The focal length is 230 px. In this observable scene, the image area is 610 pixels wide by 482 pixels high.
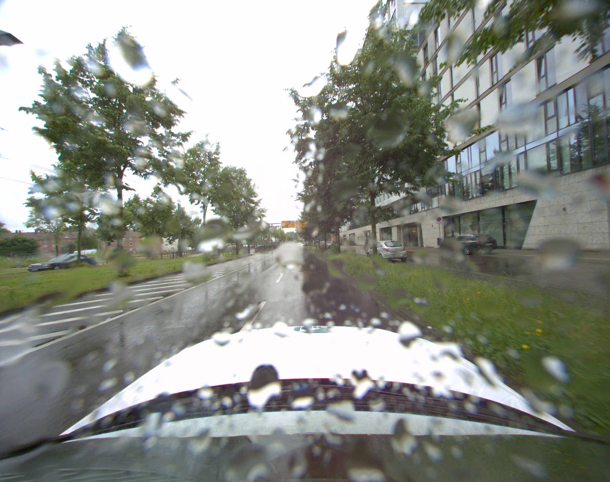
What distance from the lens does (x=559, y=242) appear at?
14.6 metres

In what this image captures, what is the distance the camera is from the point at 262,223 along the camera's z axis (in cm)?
5070

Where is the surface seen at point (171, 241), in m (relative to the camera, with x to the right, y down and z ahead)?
(-35.83, 0.44, 59.49)

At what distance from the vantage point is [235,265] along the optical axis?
17.6 metres

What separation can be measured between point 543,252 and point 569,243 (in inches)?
64.9

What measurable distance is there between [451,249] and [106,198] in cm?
3004

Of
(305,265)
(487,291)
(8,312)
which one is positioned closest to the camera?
(487,291)

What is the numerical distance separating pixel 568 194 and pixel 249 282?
63.8 feet

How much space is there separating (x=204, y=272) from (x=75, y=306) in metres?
7.47

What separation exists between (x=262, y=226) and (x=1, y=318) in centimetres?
4641

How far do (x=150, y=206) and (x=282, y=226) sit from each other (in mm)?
29571

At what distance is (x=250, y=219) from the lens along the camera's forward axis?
28.4 m

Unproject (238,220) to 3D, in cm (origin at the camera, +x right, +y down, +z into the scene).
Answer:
(-890, -232, 2871)

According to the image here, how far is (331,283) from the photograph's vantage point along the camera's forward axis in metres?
8.41

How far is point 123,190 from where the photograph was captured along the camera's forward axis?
9389mm

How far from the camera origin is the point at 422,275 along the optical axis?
22.2 ft

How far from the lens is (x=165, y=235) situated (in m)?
52.2

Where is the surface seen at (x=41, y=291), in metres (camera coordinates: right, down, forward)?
(-9.69, 1.84, 8.26)

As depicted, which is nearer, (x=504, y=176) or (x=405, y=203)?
(x=504, y=176)

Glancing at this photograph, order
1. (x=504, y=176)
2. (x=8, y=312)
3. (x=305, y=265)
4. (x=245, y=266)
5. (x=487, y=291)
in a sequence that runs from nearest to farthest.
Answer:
1. (x=487, y=291)
2. (x=8, y=312)
3. (x=245, y=266)
4. (x=504, y=176)
5. (x=305, y=265)

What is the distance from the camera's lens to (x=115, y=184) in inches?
349

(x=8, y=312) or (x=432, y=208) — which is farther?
(x=432, y=208)

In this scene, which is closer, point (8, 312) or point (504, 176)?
point (8, 312)
